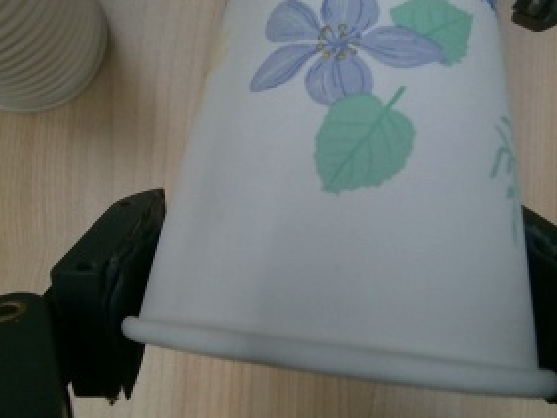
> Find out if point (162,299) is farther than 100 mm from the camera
no
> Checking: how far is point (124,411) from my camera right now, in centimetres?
~18.5 cm
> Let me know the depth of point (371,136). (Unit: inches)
~2.4 in
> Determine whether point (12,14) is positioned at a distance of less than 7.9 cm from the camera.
no
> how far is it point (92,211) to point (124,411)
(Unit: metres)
~0.088 m
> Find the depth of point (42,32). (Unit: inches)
~5.9 in
